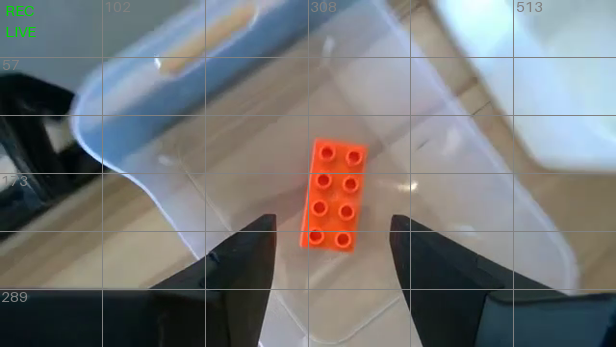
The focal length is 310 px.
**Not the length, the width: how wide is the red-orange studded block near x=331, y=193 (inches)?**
1.3 inches

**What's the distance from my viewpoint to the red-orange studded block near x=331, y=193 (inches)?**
7.1 inches

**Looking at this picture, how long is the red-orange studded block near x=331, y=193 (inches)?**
2.5 inches

